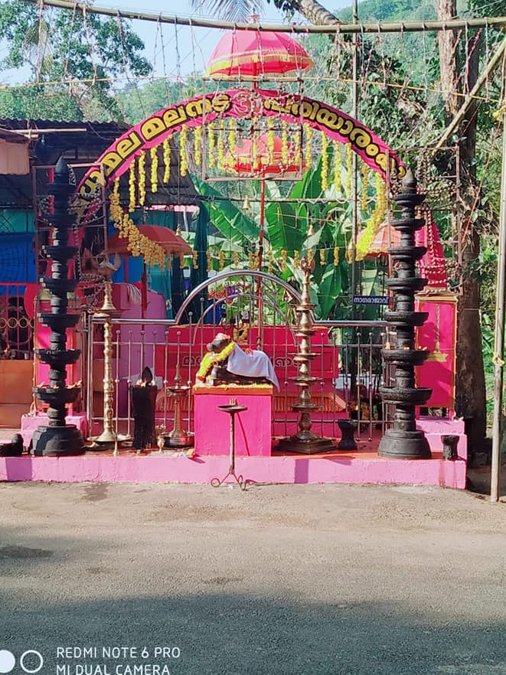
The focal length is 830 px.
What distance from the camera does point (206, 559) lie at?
5.65m

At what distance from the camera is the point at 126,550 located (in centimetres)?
583

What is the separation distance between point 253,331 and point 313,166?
18.5 ft

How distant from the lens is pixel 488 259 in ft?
39.4

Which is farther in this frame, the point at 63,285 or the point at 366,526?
the point at 63,285

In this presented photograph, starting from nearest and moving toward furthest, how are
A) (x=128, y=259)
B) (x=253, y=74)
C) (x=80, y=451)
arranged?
(x=80, y=451), (x=253, y=74), (x=128, y=259)

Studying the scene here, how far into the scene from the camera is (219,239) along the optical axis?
17.6 metres

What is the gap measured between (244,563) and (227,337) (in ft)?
10.7

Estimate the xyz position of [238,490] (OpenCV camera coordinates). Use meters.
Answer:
(-0.13, 1.41, 7.74)

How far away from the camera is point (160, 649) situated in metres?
4.13

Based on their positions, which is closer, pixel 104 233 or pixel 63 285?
pixel 63 285

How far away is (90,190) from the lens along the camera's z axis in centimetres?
937

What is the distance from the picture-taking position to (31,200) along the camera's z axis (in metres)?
12.9

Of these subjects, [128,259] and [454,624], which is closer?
[454,624]

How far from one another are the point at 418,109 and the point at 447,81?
74cm

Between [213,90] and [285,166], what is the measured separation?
1.83 metres

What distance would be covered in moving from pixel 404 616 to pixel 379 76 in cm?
916

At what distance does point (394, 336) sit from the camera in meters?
9.67

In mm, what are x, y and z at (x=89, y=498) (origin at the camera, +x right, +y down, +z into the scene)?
(-1455, 1437, 7444)

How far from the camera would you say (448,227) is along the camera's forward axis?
40.1 ft

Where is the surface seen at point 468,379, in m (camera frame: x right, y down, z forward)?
(2.81, 0.55, 10.93)

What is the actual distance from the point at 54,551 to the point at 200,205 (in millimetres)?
10482

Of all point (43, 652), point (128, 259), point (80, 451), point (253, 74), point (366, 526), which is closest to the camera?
point (43, 652)
